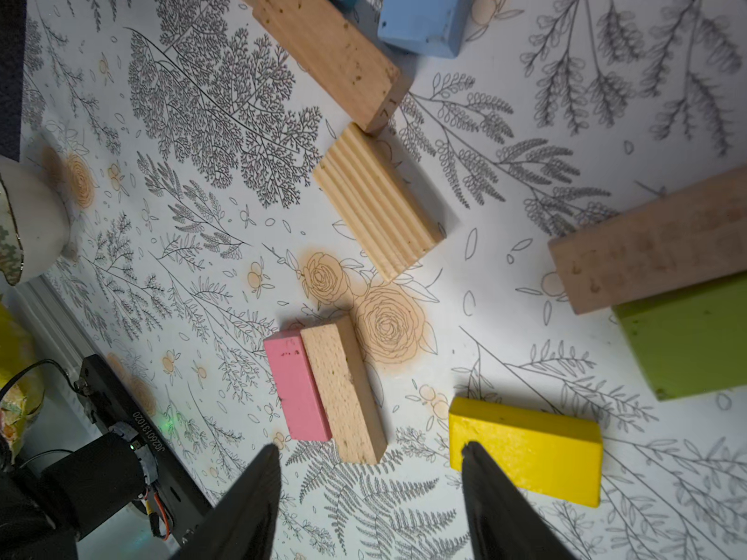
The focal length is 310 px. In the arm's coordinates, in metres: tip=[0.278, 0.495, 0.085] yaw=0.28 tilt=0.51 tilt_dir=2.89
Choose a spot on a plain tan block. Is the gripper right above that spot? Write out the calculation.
Plain tan block: pixel (330, 343)
Going straight down, the gripper lands at: (430, 362)
Error right in the image ≈ -0.049 m
Error up in the image ≈ 0.006 m
Image right, in the arm's axes = (cos(yaw), sin(yaw)) = (cos(0.28), sin(0.28)) = (0.961, 0.276)
Image up, in the arm's axes = (-sin(yaw), cos(yaw)) = (-0.276, 0.961)
Move = error right * image right + error up * image up = -0.049 * (0.961, 0.276) + 0.006 * (-0.276, 0.961) = (-0.049, -0.008) m
Target = tip + move = (0.278, 0.495) + (-0.049, -0.008) = (0.229, 0.487) m
Length of the move = sqrt((-0.049)^2 + (-0.008)^2) = 0.050 m
Lined up (within 0.02 m)? 0.050 >= 0.02, so no
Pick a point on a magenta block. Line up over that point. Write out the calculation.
Magenta block: pixel (286, 356)
Going straight down, the gripper lands at: (430, 362)
Error right in the image ≈ -0.079 m
Error up in the image ≈ -0.008 m
Image right, in the arm's axes = (cos(yaw), sin(yaw)) = (cos(0.28), sin(0.28)) = (0.961, 0.276)
Image up, in the arm's axes = (-sin(yaw), cos(yaw)) = (-0.276, 0.961)
Move = error right * image right + error up * image up = -0.079 * (0.961, 0.276) + (-0.008) * (-0.276, 0.961) = (-0.074, -0.029) m
Target = tip + move = (0.278, 0.495) + (-0.074, -0.029) = (0.204, 0.466) m
Length of the move = sqrt((-0.074)^2 + (-0.029)^2) = 0.079 m
Lined up already (within 0.02 m)? 0.079 >= 0.02, so no
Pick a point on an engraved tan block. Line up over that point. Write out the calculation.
Engraved tan block: pixel (361, 183)
Going straight down, the gripper lands at: (430, 362)
Error right in the image ≈ -0.029 m
Error up in the image ≈ 0.079 m
Image right, in the arm's axes = (cos(yaw), sin(yaw)) = (cos(0.28), sin(0.28)) = (0.961, 0.276)
Image up, in the arm's axes = (-sin(yaw), cos(yaw)) = (-0.276, 0.961)
Move = error right * image right + error up * image up = -0.029 * (0.961, 0.276) + 0.079 * (-0.276, 0.961) = (-0.050, 0.068) m
Target = tip + move = (0.278, 0.495) + (-0.050, 0.068) = (0.228, 0.563) m
Length of the move = sqrt((-0.050)^2 + 0.068^2) = 0.084 m
Lined up already (within 0.02 m)? 0.084 >= 0.02, so no
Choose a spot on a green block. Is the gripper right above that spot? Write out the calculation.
Green block: pixel (716, 335)
Going straight down, the gripper lands at: (430, 362)
Error right in the image ≈ 0.092 m
Error up in the image ≈ 0.035 m
Image right, in the arm's axes = (cos(yaw), sin(yaw)) = (cos(0.28), sin(0.28)) = (0.961, 0.276)
Image up, in the arm's axes = (-sin(yaw), cos(yaw)) = (-0.276, 0.961)
Move = error right * image right + error up * image up = 0.092 * (0.961, 0.276) + 0.035 * (-0.276, 0.961) = (0.079, 0.059) m
Target = tip + move = (0.278, 0.495) + (0.079, 0.059) = (0.357, 0.554) m
Length of the move = sqrt(0.079^2 + 0.059^2) = 0.099 m
Lined up (within 0.02 m)? 0.099 >= 0.02, so no
